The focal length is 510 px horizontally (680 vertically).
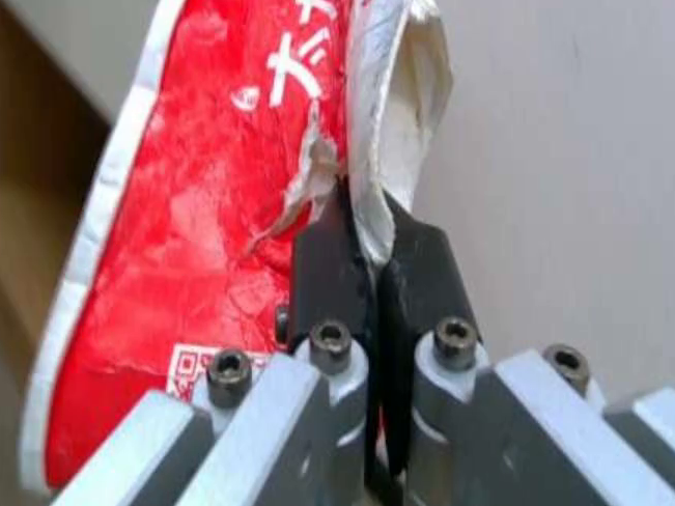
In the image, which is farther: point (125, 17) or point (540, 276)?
point (540, 276)

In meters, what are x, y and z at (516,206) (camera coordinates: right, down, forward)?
(0.227, -0.044, 0.645)

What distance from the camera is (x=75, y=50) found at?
0.47 m

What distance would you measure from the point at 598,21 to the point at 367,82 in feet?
1.94

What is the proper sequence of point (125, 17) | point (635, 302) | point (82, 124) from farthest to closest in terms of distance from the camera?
1. point (82, 124)
2. point (635, 302)
3. point (125, 17)

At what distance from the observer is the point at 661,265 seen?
1.860ft

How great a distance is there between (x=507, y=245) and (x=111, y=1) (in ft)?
1.64

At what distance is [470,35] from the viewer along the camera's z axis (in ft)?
2.23

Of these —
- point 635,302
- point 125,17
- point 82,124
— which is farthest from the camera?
point 82,124

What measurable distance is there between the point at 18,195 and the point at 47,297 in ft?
0.66

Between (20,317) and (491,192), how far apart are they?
574 mm

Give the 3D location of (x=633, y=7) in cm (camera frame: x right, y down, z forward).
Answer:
(34.2, -21.4, 58.2)

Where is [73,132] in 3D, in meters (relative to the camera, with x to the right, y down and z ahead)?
(-0.402, -0.138, 0.735)

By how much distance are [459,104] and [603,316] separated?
0.27 meters

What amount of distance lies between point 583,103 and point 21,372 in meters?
0.69

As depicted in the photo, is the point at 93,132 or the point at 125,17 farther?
the point at 93,132

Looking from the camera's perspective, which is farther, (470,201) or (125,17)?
(470,201)

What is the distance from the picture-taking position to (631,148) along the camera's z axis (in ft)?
1.91

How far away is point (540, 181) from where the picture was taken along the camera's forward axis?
24.84 inches

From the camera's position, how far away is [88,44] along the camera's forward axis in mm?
456

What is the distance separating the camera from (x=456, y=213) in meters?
0.68

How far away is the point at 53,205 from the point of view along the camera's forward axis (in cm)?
72.7

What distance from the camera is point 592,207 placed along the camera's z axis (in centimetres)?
60.2
